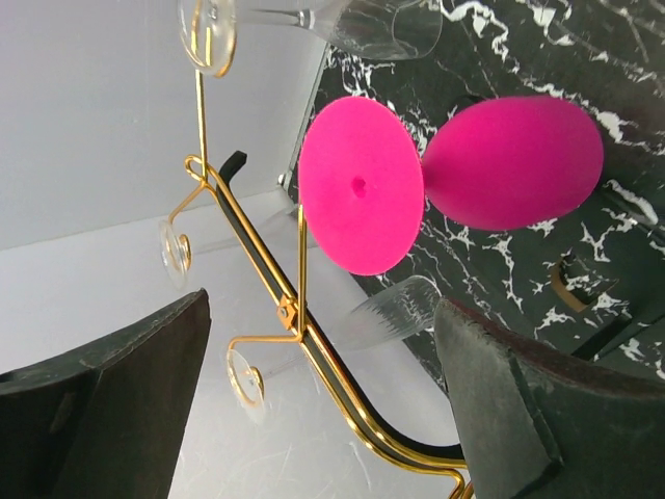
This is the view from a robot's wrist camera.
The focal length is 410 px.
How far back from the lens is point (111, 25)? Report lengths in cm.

43.8

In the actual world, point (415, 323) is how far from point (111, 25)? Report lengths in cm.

45.2

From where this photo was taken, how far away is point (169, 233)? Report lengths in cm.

39.1

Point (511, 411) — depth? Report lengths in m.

0.086

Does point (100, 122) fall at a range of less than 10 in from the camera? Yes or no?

no

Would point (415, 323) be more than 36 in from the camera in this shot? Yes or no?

no

